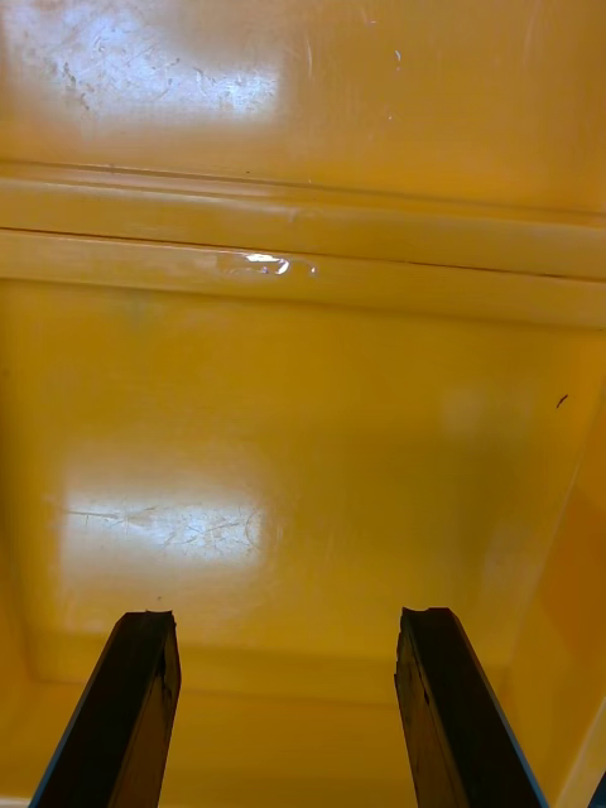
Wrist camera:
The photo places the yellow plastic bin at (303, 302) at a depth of sixteen centimetres.
